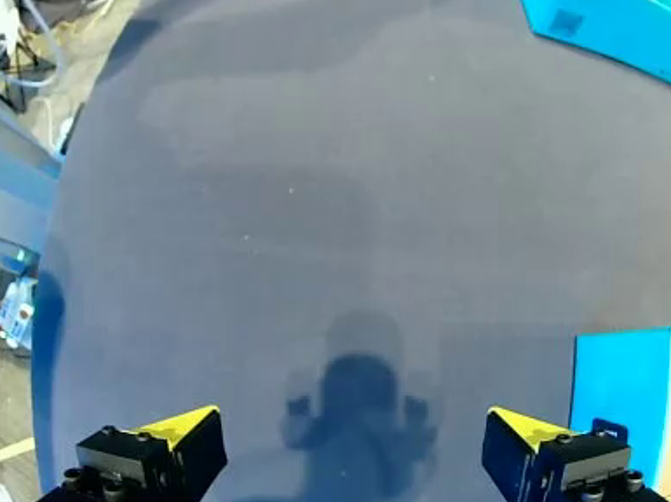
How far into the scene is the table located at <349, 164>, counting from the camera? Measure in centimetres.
Around 36.4 centimetres
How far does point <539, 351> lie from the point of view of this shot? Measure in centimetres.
Around 30.6 centimetres
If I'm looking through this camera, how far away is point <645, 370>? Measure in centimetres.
Around 25.6 centimetres
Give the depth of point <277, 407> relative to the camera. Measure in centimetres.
Around 31.5 centimetres
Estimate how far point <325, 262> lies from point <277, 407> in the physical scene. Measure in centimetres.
Around 14.2 centimetres
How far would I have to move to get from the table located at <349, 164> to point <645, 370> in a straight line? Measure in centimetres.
Around 37.5 centimetres
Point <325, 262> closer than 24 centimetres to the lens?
No
